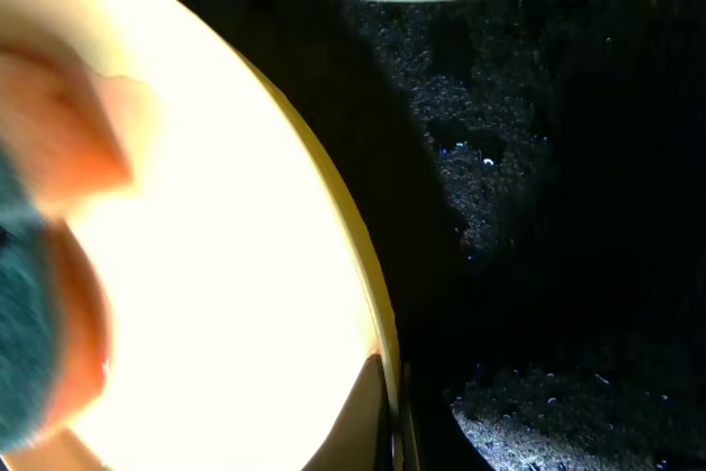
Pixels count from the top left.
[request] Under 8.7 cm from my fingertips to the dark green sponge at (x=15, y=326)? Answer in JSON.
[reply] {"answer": false}
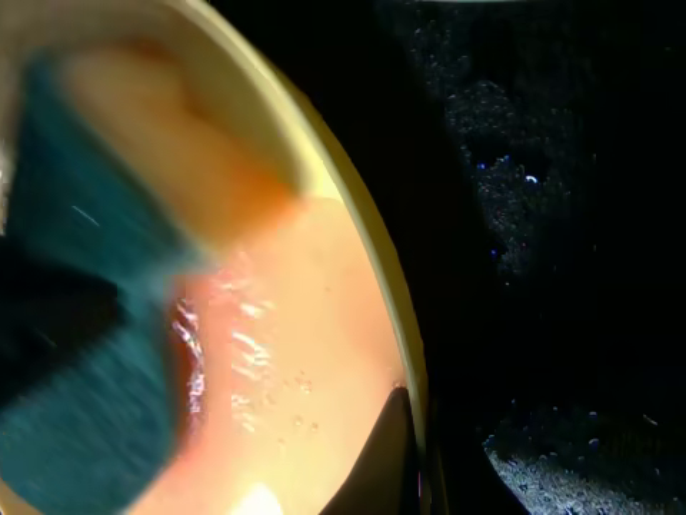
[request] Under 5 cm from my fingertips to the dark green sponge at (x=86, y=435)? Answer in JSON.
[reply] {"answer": false}
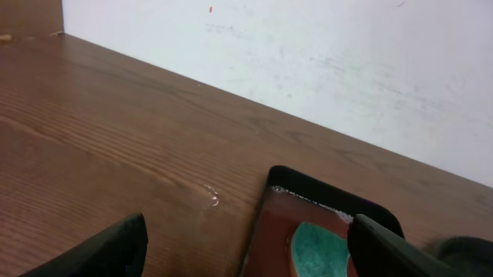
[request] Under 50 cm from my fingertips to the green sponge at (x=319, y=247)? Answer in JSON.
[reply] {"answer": true}
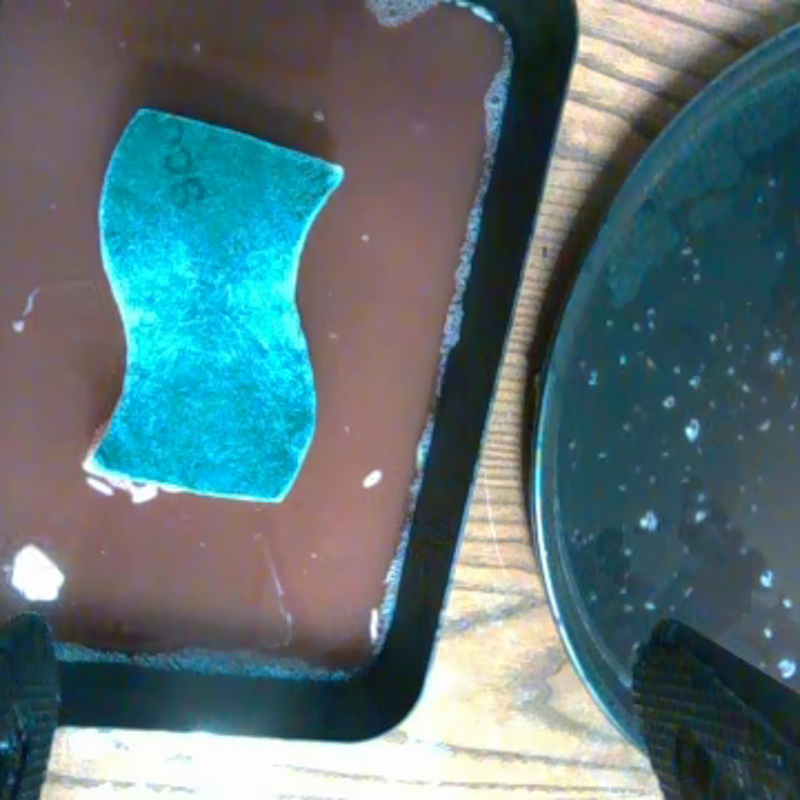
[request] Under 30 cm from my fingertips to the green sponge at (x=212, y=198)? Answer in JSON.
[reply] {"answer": true}
